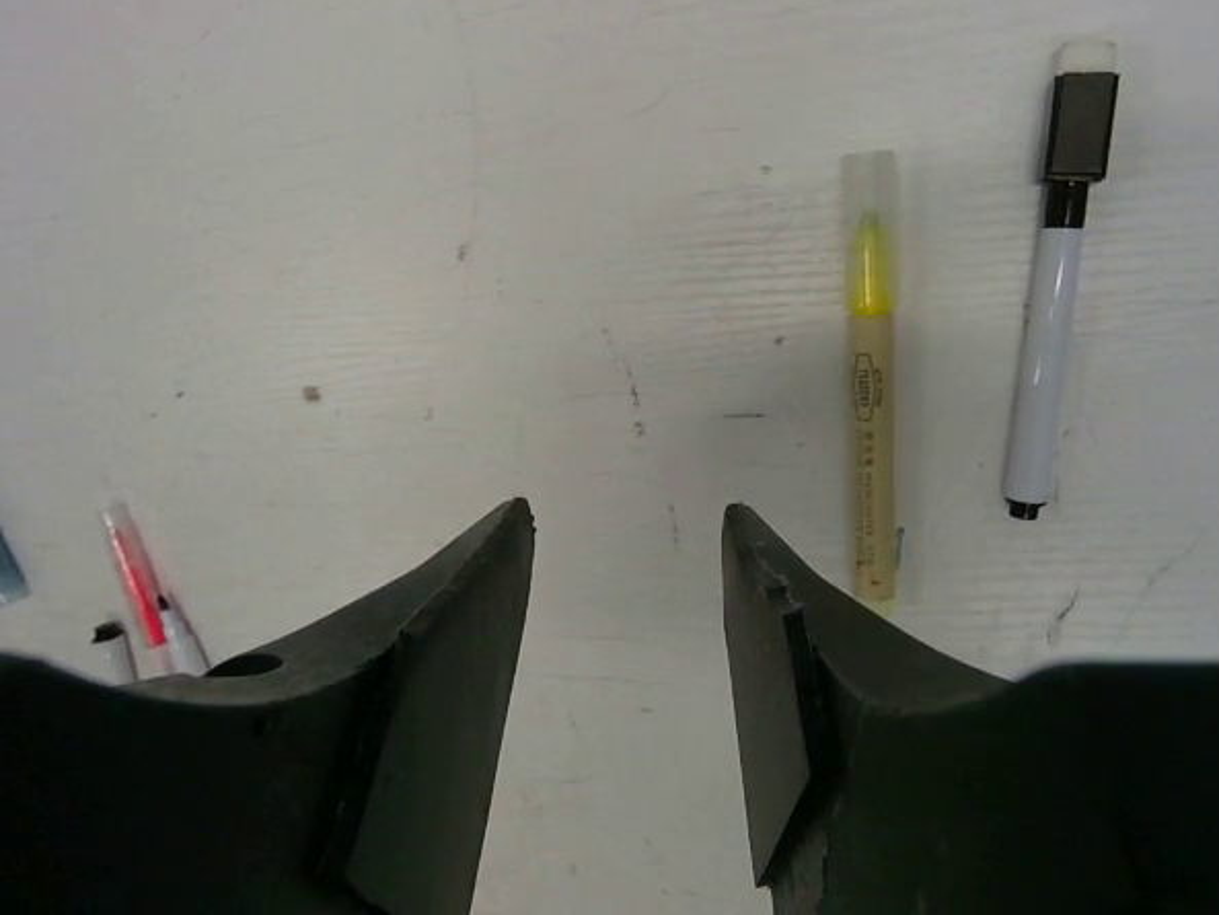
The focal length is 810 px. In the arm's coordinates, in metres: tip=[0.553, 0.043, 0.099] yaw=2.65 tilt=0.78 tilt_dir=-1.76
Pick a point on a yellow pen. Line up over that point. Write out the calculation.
Yellow pen: at (870, 190)
Where the gripper would land: (720, 449)
Offset right in the picture: about 0.039 m
Offset up in the picture: about 0.069 m
Picture right, in the arm's axes = (cos(yaw), sin(yaw)) = (cos(2.65), sin(2.65)) = (-0.882, 0.472)
Picture up, in the arm's axes = (-sin(yaw), cos(yaw)) = (-0.472, -0.882)
Move = offset right * picture right + offset up * picture up = 0.039 * (-0.882, 0.472) + 0.069 * (-0.472, -0.882) = (-0.067, -0.042) m
Target = tip + move = (0.553, 0.043) + (-0.067, -0.042) = (0.486, 0.001) m
Distance to move = sqrt((-0.067)^2 + (-0.042)^2) = 0.079 m
Lined up to begin with (within 0.02 m)? 0.079 >= 0.02, so no
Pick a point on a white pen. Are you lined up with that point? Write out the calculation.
White pen: at (1084, 91)
Where the gripper would land: (720, 449)
Offset right in the picture: about 0.085 m
Offset up in the picture: about 0.087 m
Picture right, in the arm's axes = (cos(yaw), sin(yaw)) = (cos(2.65), sin(2.65)) = (-0.882, 0.472)
Picture up, in the arm's axes = (-sin(yaw), cos(yaw)) = (-0.472, -0.882)
Move = offset right * picture right + offset up * picture up = 0.085 * (-0.882, 0.472) + 0.087 * (-0.472, -0.882) = (-0.116, -0.037) m
Target = tip + move = (0.553, 0.043) + (-0.116, -0.037) = (0.437, 0.006) m
Distance to move = sqrt((-0.116)^2 + (-0.037)^2) = 0.122 m
Lined up (within 0.02 m)? 0.122 >= 0.02, so no
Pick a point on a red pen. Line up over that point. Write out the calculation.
Red pen: at (138, 576)
Where the gripper would land: (720, 449)
Offset right in the picture: about -0.219 m
Offset up in the picture: about -0.061 m
Picture right, in the arm's axes = (cos(yaw), sin(yaw)) = (cos(2.65), sin(2.65)) = (-0.882, 0.472)
Picture up, in the arm's axes = (-sin(yaw), cos(yaw)) = (-0.472, -0.882)
Move = offset right * picture right + offset up * picture up = -0.219 * (-0.882, 0.472) + (-0.061) * (-0.472, -0.882) = (0.222, -0.050) m
Target = tip + move = (0.553, 0.043) + (0.222, -0.050) = (0.775, -0.007) m
Distance to move = sqrt(0.222^2 + (-0.050)^2) = 0.228 m
Lined up to begin with (within 0.02 m)? 0.228 >= 0.02, so no
